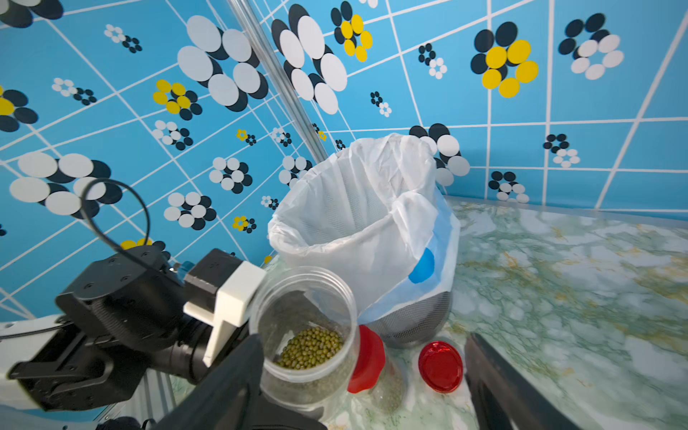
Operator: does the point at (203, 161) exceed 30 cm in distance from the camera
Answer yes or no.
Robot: Yes
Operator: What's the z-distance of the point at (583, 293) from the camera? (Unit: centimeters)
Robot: Approx. 36.8 cm
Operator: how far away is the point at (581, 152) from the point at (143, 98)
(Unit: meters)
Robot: Approx. 0.924 m
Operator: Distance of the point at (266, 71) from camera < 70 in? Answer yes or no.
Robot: Yes
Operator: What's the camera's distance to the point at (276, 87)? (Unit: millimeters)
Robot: Approx. 776 mm
